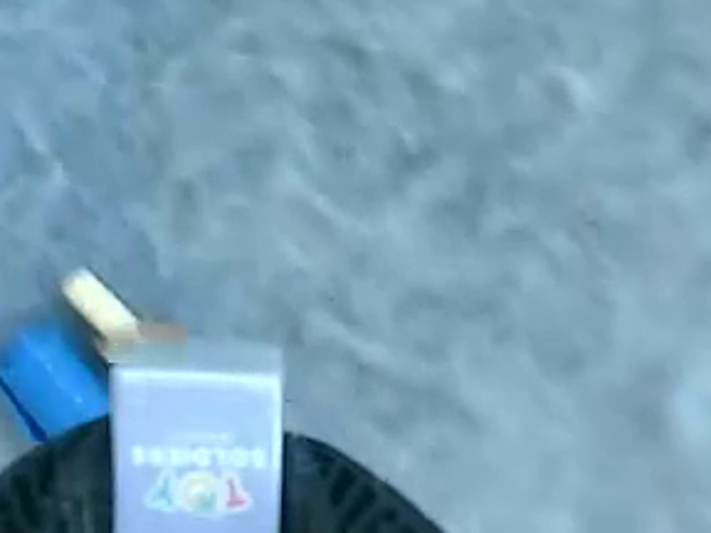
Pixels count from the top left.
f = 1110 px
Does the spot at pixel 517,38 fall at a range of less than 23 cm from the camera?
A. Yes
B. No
A. Yes
